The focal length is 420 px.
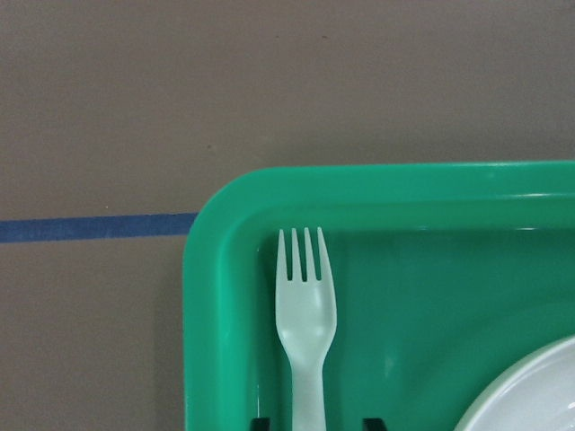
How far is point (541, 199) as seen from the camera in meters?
0.154

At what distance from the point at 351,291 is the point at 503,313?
67 millimetres

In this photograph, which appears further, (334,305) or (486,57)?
(486,57)

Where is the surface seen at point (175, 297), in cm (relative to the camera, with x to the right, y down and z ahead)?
(-4.9, 3.5, 18.3)

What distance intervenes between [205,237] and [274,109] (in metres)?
0.070

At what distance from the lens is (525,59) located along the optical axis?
7.39 inches

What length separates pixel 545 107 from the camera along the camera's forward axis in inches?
7.36

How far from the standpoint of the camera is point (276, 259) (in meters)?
0.178

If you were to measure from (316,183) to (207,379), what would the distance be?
0.266ft

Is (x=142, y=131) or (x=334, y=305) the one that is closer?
(x=334, y=305)

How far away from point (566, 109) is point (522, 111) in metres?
0.020

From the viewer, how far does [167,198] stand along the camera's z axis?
0.608 feet

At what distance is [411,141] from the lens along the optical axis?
0.611 ft

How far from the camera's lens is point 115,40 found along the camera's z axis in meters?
0.188

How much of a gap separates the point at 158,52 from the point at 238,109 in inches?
1.76

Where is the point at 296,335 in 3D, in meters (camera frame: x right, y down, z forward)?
(0.003, 0.045, 0.160)

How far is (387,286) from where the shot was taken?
0.181 metres

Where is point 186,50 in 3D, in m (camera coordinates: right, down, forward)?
(-0.045, -0.075, 0.188)

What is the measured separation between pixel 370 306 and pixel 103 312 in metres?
0.117

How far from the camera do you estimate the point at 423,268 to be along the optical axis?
18.2 cm

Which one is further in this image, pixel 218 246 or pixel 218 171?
pixel 218 171
